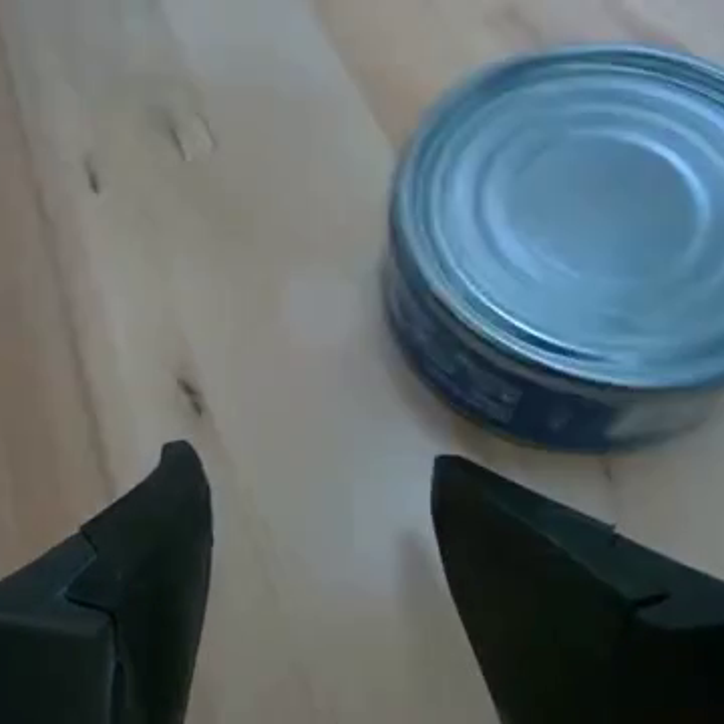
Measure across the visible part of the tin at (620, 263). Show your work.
Physical size: about 7.7 cm
Opposite edges: (490, 71), (713, 398)
Size in the image = sqrt((713 - 490)^2 + (398 - 71)^2) = 396 px
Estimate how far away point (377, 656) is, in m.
0.125
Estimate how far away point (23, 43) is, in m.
0.218
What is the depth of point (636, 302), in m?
0.111
